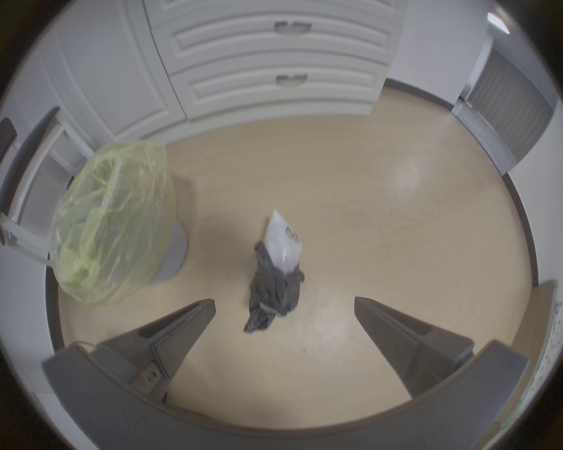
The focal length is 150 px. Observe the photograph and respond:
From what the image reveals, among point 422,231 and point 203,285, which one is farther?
point 422,231

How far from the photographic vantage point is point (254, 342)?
0.864 feet

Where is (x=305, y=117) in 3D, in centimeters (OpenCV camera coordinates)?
(9.8, -44.9, 55.0)

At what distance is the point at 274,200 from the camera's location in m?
0.391

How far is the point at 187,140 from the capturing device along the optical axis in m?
0.517

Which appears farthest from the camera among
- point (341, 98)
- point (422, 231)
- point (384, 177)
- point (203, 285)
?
point (341, 98)

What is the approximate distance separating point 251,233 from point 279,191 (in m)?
0.135

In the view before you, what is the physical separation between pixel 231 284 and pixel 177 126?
624 mm

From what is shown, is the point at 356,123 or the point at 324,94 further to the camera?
the point at 356,123

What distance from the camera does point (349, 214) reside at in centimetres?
37.3

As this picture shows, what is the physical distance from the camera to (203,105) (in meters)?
0.422

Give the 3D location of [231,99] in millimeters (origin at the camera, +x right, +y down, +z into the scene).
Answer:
(-177, -448, 431)

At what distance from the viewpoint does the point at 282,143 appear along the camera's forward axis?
479 mm

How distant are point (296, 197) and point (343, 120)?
46.5cm

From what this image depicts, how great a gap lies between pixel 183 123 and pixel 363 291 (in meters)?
0.808

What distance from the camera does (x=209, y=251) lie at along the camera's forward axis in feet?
1.121

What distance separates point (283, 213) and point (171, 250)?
0.275 m

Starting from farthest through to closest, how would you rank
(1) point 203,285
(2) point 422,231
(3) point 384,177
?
1. (3) point 384,177
2. (2) point 422,231
3. (1) point 203,285

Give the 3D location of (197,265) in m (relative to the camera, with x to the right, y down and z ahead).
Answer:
(-0.200, 0.097, 0.328)

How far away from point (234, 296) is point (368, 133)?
73.7 cm

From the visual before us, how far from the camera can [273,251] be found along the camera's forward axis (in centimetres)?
26.9

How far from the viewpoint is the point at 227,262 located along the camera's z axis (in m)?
0.330

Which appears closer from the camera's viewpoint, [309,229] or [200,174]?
[309,229]
